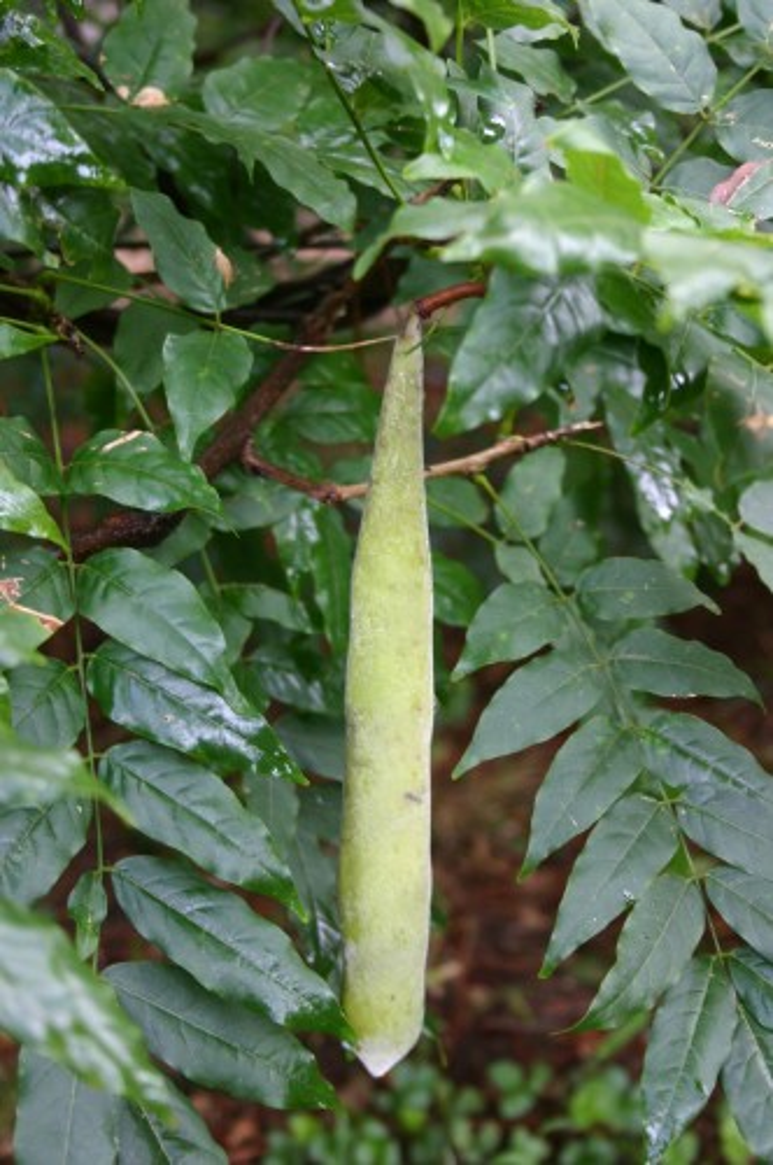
What's the distance from my viewpoint to pixel (734, 886) (inches)? Just the number.

17.7

What depth does the camera see pixel (68, 704) at (inches)? Just the number.

17.0

Tell me the distance from the viewpoint to pixel (364, 714). Answer in inches. Just the number.

16.5

camera to the green leaf near (224, 944) distance pls
Answer in inches. Just the number.

16.4

Quick check: how far is the branch near (429, 474) from the seed pod near (389, 737) (inches)? Just the number.

3.2

What distance separates pixel (406, 595) from the camera (inches)? Just the number.

16.5

